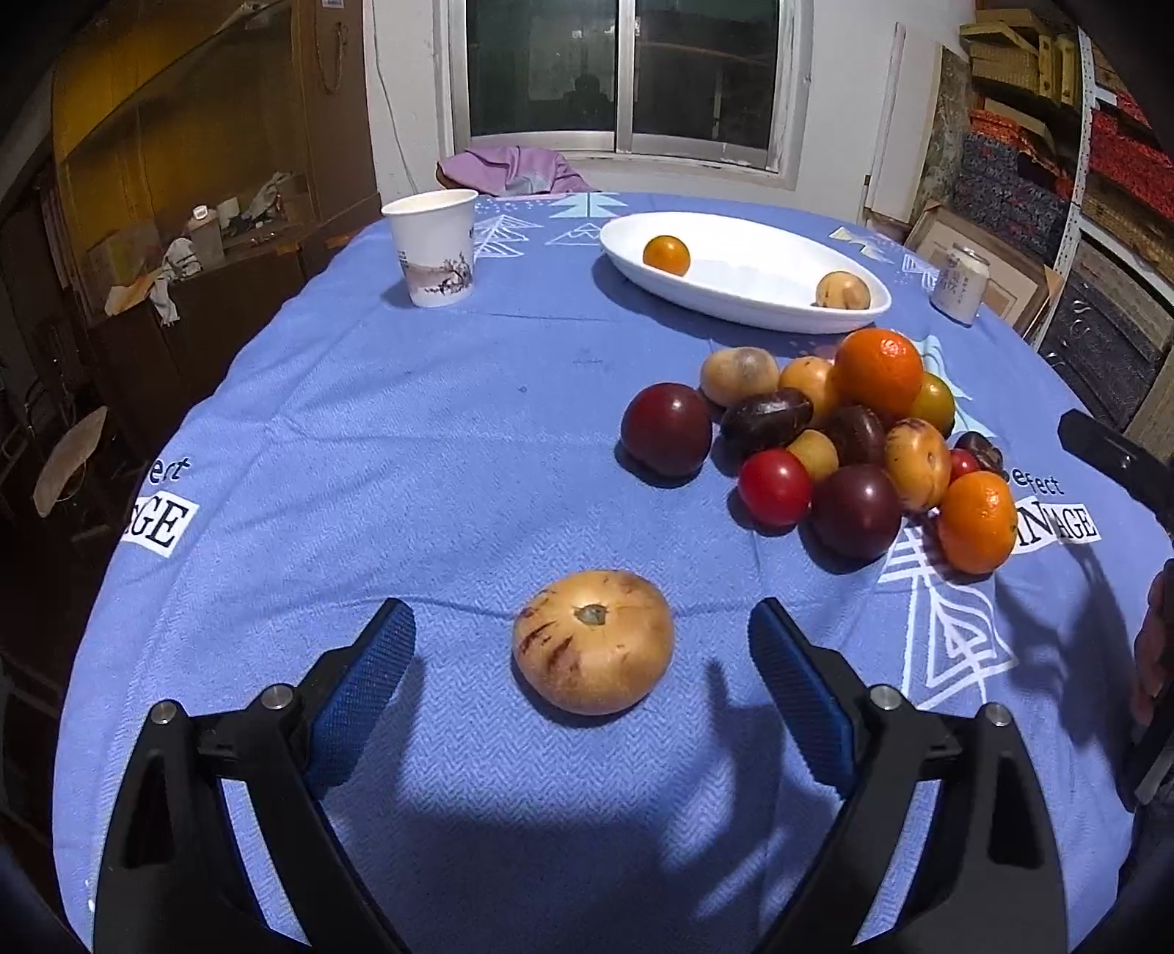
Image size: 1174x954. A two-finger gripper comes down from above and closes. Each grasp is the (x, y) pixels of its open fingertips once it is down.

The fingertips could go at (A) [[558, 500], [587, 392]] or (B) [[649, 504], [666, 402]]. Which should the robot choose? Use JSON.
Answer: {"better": "B", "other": "misses"}

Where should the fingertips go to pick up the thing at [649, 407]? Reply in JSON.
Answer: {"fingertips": [[616, 410], [714, 494]]}

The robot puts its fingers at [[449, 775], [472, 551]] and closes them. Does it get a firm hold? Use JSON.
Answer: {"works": false, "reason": "misses"}

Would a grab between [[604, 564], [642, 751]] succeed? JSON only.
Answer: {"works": true}

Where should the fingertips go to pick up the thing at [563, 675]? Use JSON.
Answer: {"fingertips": [[482, 643], [701, 660]]}

